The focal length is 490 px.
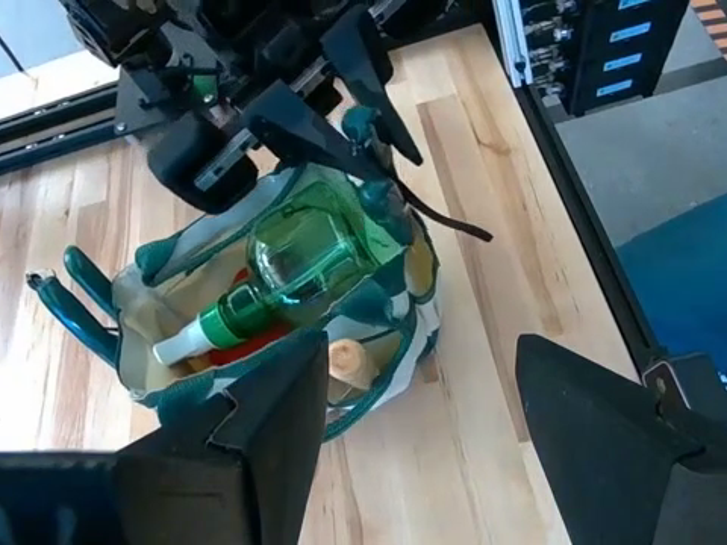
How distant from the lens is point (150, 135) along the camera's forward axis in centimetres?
56.7

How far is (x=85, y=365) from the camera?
45.6 cm

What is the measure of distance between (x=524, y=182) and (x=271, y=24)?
265 millimetres

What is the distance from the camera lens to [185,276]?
0.30 m

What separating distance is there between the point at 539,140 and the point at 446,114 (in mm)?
96

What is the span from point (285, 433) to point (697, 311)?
657 mm

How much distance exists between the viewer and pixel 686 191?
137.6cm

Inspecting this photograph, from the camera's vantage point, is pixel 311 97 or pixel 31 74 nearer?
pixel 311 97

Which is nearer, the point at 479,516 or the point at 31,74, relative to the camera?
the point at 479,516

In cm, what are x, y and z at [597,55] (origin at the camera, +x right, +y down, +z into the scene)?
(29.5, -27.4, 60.6)

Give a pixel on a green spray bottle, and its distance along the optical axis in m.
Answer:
(287, 277), 0.272 m

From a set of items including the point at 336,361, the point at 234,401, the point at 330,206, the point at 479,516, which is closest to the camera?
the point at 234,401

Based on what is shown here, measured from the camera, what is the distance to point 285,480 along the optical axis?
75mm

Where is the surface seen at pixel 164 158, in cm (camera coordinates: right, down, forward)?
(-10.2, -5.9, 25.4)

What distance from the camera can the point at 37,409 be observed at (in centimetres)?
44.8

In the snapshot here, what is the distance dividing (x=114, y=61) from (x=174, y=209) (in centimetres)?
15.3

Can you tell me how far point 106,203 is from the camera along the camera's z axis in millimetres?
543

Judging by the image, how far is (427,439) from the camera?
1.174 feet
